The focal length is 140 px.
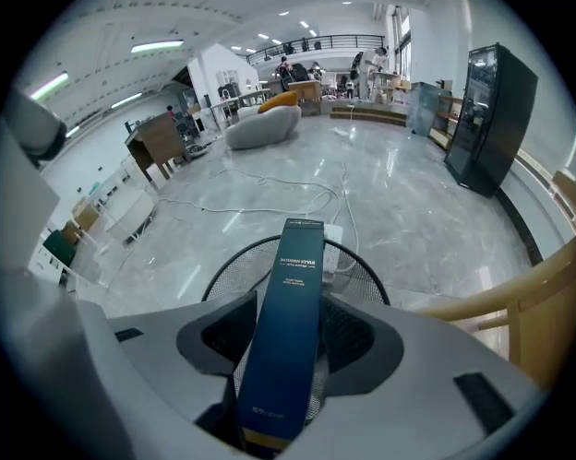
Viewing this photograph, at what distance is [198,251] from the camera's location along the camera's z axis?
1.824 feet

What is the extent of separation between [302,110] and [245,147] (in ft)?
7.402

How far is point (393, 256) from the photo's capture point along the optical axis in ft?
1.323

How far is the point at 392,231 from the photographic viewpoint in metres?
0.465

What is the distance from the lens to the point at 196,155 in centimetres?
153.3

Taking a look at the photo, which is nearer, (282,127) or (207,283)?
(207,283)

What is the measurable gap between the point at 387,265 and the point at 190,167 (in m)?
2.022

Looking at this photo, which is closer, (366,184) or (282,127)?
(366,184)

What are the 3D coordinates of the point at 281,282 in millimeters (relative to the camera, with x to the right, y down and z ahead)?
(-5, 39, 99)

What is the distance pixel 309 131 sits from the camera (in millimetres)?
1529

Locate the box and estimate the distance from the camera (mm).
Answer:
(293,316), 83 mm

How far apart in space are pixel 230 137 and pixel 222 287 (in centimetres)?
145.3

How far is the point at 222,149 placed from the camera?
158.4cm

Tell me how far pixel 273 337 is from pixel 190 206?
991mm

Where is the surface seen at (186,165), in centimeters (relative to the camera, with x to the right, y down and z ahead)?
(-137.9, -86.6, 153.0)

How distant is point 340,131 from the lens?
1.405m

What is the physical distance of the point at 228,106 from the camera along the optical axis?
281.0 centimetres

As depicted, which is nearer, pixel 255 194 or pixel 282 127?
pixel 255 194

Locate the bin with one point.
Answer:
(359,276)
